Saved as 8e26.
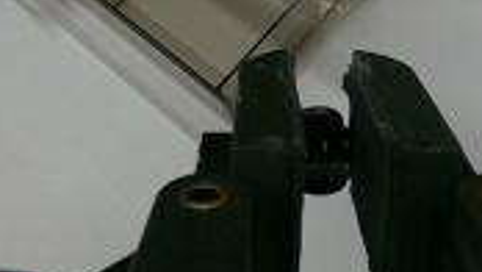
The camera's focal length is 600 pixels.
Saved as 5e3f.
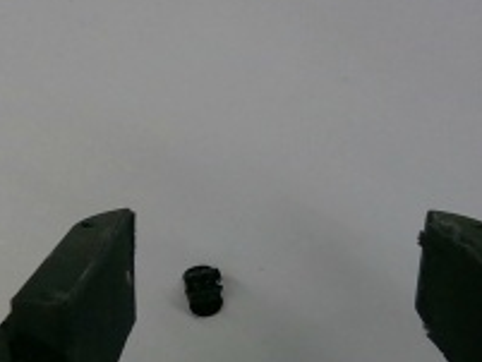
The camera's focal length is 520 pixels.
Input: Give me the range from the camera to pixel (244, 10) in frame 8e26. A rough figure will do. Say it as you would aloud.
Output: Two hundred thirty-two millimetres.
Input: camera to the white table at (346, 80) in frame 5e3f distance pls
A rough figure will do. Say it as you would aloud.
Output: Two hundred fourteen millimetres.
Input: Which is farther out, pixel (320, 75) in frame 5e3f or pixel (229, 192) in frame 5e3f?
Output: Pixel (320, 75) in frame 5e3f.
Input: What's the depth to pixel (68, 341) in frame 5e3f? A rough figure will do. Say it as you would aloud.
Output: Sixty-five millimetres.
